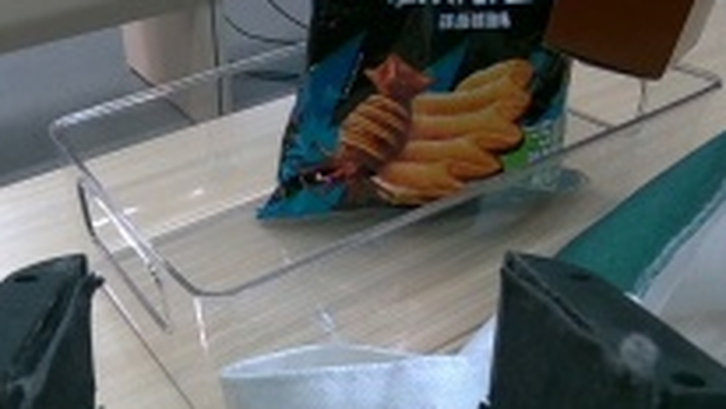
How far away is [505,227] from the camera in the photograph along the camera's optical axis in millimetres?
393

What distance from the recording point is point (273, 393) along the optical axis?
0.182 metres

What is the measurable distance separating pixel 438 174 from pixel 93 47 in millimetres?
2238

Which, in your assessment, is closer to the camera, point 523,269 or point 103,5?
point 523,269

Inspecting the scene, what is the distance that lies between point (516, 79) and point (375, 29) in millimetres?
67

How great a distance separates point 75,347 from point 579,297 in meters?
0.059

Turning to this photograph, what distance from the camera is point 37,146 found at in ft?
5.925

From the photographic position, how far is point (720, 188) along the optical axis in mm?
173

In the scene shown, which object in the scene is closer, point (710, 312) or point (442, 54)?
point (710, 312)

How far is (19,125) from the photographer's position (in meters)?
1.899

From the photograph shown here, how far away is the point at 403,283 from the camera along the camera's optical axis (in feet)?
1.152

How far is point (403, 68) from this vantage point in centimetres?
33.3

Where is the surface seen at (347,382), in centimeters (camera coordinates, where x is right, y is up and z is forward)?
(-0.4, -4.0, 17.3)

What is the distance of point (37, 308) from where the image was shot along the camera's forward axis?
0.081 metres

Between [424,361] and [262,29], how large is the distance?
2.186 m

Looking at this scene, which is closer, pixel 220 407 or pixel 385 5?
pixel 220 407

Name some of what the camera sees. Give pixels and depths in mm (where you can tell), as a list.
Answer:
- clear tray (195, 269)
- chip bag (435, 26): 325 mm

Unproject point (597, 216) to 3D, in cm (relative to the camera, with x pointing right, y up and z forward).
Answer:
(11.2, -0.7, 39.9)
